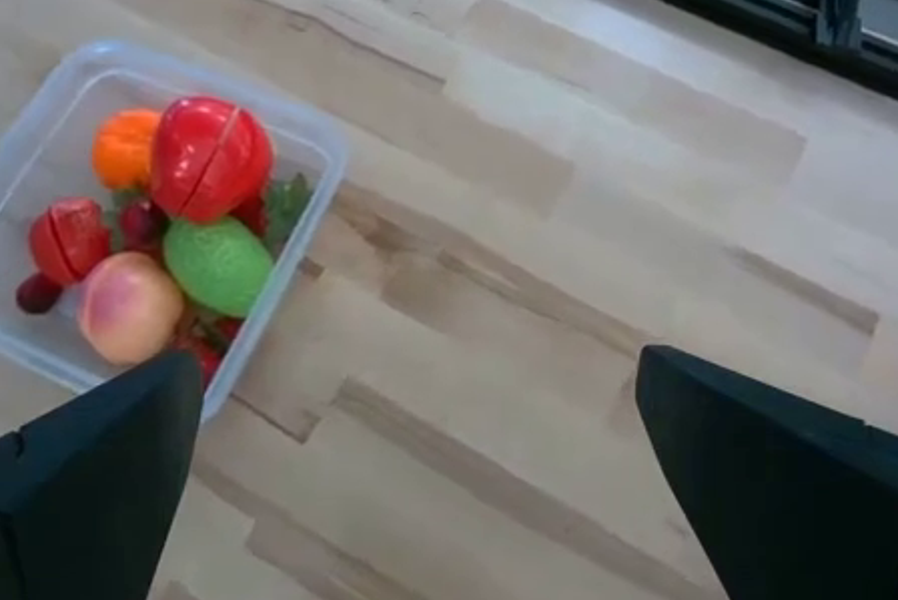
Question: After spinning the image half a turn, is the red fruit at (213, 151) on the right-hand side? Answer in JSON.
Answer: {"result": "yes"}

Question: Quick one, camera's view: which side of the produce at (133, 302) is closer to the gripper, left or right? Answer in JSON.
Answer: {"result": "right"}

Question: Which way should I slide the crop box to centre the produce, right or left? Answer in JSON.
Answer: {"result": "left"}

